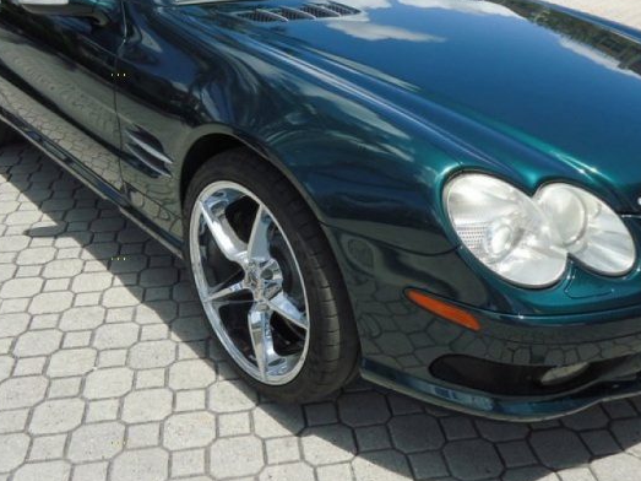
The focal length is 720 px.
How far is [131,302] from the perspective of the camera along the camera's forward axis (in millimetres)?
3097

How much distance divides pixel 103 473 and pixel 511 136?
1563mm

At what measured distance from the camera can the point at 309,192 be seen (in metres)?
2.01

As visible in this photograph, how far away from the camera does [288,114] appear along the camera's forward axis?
2104 mm

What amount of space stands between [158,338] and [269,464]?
82 centimetres

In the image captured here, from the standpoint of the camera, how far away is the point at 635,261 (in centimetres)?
182

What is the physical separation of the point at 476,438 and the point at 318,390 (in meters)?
0.55

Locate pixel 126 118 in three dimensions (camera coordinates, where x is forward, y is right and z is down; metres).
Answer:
(2.74, -0.73, -0.46)

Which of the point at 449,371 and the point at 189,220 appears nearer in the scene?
the point at 449,371

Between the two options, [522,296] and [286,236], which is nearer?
[522,296]

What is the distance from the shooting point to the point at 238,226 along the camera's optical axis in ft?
8.09

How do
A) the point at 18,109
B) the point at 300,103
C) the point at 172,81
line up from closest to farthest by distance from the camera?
1. the point at 300,103
2. the point at 172,81
3. the point at 18,109

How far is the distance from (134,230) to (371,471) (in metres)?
1.98

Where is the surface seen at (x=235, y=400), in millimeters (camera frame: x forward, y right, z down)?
(2531, -290, 549)

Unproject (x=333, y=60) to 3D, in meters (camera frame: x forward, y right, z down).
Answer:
(2.28, 0.04, -0.58)

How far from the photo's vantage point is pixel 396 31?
8.49ft

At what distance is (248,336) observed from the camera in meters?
2.58

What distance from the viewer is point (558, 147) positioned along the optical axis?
1926mm

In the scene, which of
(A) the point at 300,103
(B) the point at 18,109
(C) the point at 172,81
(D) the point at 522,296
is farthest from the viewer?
(B) the point at 18,109

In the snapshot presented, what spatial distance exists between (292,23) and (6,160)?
2.76 meters

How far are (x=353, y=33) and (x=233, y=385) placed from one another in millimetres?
1325

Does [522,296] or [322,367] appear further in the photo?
[322,367]

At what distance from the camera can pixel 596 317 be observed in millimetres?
1768
